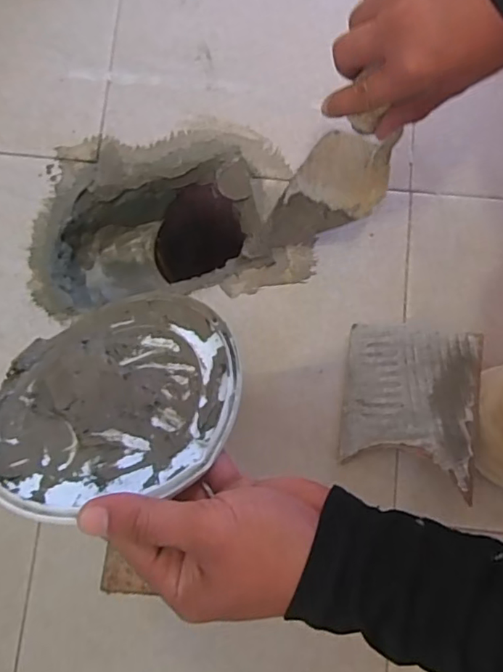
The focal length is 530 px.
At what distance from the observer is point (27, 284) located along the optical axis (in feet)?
1.579

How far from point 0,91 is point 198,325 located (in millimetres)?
344

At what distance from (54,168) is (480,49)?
14.88 inches

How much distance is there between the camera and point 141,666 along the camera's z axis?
431 mm

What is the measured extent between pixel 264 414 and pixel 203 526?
0.215 metres

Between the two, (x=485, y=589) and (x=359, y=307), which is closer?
(x=485, y=589)

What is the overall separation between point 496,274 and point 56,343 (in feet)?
1.251

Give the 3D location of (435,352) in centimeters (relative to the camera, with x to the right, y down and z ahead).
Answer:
(14.9, 1.3, 43.1)

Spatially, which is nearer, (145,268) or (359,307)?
(359,307)

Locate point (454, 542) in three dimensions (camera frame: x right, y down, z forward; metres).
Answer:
(0.099, 0.100, 0.262)

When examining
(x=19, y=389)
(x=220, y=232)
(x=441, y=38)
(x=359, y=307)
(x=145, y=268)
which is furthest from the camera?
(x=220, y=232)

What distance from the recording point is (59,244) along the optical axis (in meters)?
0.501

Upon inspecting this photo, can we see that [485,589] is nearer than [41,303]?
Yes

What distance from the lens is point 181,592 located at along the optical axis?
0.846 feet

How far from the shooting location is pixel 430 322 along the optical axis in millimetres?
473

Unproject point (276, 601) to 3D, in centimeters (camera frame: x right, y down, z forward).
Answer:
(1.1, 12.1, 24.6)

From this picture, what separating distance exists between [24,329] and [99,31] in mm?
301

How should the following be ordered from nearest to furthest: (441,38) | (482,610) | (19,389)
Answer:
(482,610) < (441,38) < (19,389)

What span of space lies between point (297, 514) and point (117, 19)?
0.502 meters

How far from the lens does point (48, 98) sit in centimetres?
51.0

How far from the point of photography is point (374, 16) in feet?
0.995

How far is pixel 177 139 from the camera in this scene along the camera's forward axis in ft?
1.652

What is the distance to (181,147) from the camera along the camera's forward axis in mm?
503
